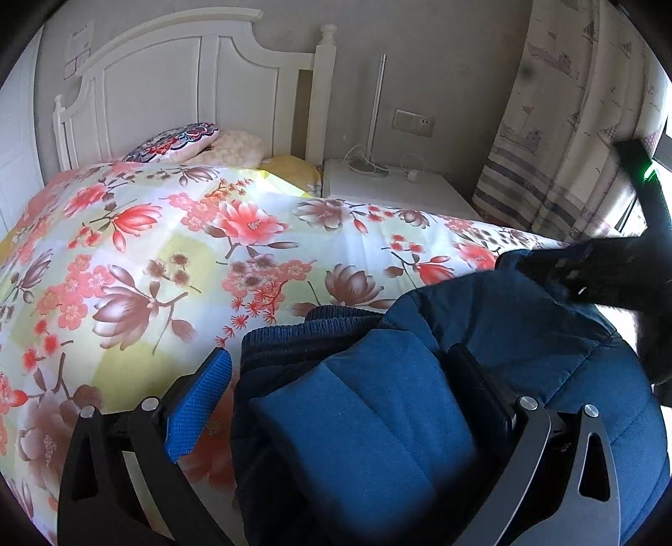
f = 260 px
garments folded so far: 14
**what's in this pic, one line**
A gripper's view of a dark blue padded garment in front of a bed with floral bedding in a bedroom.

**Does the nightstand located at (402, 189) sit beyond the 40 cm mark from the camera? Answer yes or no.**
Yes

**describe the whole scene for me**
A bedroom with a white-framed bed covered in floral bedding, with a few pillows by the headboard and a white bedside table next to it. A bundle of dark blue quilted fabric sits up close between black gripper jaws. A patterned curtain hangs on the right, and another dark gripper-like device with a green light is at the right edge.

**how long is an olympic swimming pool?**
50 metres

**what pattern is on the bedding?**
Red, pink and brownish flowers

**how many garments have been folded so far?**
14 garments have been folded so far.

